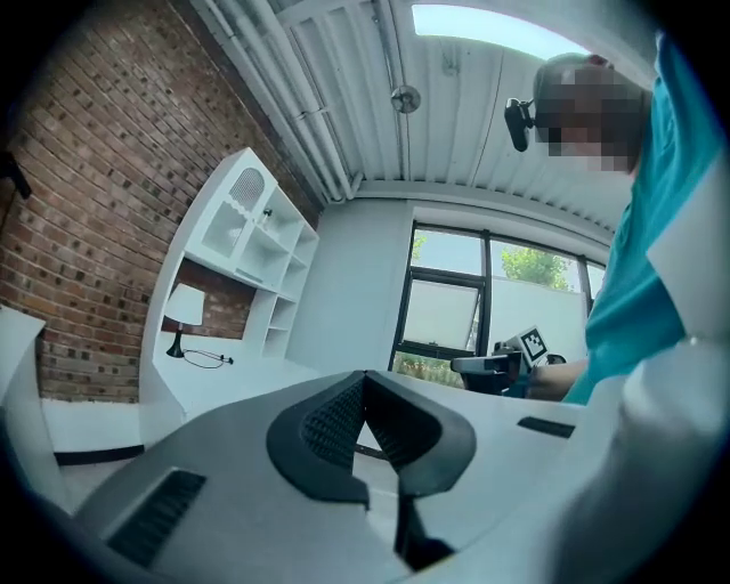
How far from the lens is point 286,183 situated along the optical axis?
141.0cm

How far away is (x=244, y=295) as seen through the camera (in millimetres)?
1225

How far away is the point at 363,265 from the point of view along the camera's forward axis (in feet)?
5.80

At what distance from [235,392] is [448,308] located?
1985 mm

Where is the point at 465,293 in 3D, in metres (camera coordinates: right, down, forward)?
(1.195, 0.041, 1.825)

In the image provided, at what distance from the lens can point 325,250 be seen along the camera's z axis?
1.92 metres

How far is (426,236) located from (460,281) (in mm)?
723

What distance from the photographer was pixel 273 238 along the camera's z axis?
41.75 inches

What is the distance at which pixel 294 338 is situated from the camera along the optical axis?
1.67 metres

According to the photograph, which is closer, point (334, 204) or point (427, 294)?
point (427, 294)

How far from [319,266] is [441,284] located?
1402 millimetres

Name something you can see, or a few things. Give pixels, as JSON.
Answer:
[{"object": "white table lamp", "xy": [186, 307]}]

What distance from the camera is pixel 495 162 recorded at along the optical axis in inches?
49.47

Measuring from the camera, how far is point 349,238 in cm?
190.0

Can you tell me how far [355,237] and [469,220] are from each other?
4.557 ft

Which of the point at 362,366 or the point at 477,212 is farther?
the point at 477,212

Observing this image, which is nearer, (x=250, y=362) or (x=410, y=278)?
(x=250, y=362)

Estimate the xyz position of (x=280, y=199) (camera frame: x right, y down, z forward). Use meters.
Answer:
(-0.599, -0.662, 1.096)
